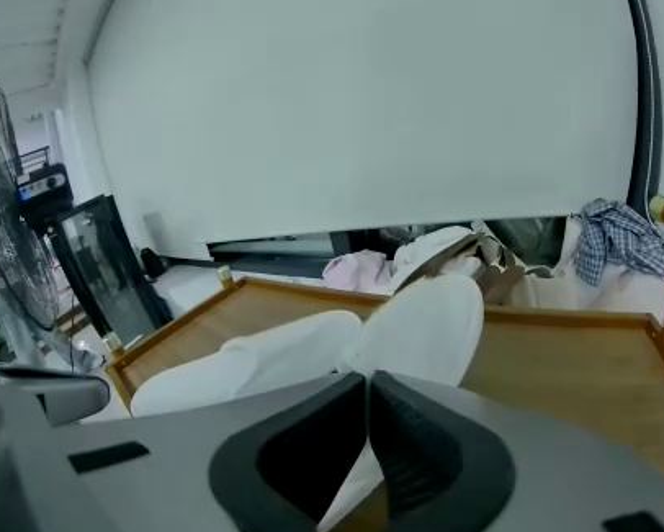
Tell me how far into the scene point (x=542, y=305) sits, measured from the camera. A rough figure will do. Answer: Approximately 33 centimeters.
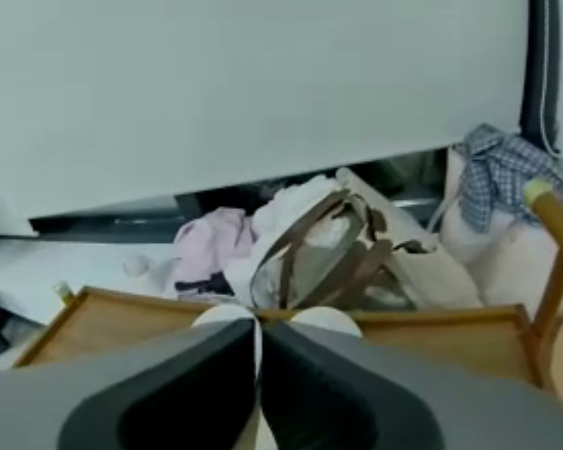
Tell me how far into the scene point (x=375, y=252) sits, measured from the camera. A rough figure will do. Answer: Approximately 48 centimeters.
